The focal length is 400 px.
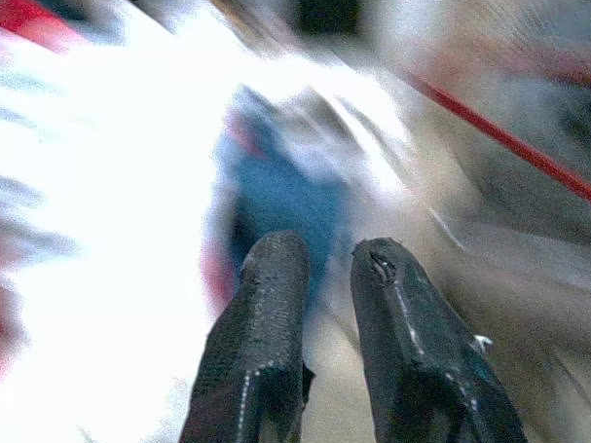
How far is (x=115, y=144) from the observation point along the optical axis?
24.1cm

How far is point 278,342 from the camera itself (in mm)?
62

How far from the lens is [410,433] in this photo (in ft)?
0.20

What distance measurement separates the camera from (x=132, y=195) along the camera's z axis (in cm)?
22.9

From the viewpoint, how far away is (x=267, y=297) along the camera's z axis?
69 mm

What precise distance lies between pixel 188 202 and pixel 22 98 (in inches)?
3.89

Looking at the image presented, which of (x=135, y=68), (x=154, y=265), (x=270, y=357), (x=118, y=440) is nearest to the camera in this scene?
(x=270, y=357)

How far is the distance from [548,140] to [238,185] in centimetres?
81.7

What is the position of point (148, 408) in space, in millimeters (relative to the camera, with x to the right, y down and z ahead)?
(-68, 87, 185)

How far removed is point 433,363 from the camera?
0.06m

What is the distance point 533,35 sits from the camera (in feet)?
2.76

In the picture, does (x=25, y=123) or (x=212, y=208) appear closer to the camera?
(x=25, y=123)

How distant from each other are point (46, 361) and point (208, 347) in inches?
6.40

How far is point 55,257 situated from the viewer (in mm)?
199

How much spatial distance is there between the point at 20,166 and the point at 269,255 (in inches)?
6.83

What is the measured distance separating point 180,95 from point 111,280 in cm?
16.3

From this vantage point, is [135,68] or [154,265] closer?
[154,265]

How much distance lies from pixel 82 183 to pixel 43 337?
0.257ft

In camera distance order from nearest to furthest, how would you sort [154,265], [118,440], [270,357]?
[270,357], [118,440], [154,265]

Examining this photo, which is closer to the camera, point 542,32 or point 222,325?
point 222,325

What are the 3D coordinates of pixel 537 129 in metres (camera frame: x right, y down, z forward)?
(0.517, -0.195, 0.846)

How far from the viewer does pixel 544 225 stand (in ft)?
2.80

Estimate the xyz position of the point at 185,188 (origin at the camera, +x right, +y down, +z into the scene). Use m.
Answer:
(-0.069, -0.020, 0.250)
